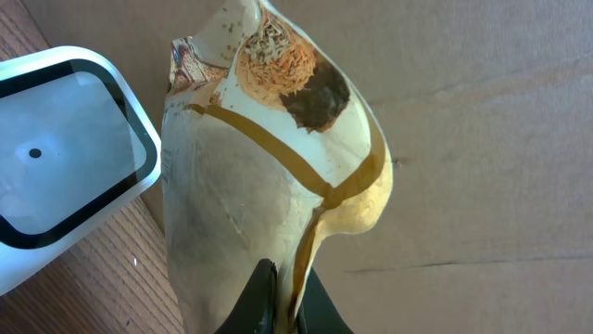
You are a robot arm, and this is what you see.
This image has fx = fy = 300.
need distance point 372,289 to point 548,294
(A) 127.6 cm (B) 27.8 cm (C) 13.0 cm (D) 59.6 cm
(C)
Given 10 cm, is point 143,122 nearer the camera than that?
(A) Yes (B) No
(B)
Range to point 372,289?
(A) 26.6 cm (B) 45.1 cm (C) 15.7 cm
(A)
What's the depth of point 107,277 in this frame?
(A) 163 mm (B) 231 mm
(B)
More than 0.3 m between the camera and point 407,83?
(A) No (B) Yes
(A)
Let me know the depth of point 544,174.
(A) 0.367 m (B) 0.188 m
(B)
